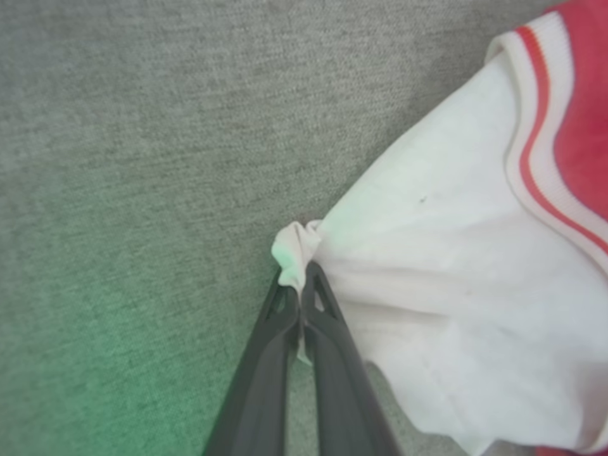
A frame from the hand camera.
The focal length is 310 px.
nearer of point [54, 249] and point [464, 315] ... point [54, 249]
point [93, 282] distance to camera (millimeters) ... 85
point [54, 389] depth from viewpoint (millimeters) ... 87
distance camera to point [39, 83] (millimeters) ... 75
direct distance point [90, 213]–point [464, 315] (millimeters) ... 120
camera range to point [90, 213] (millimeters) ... 82
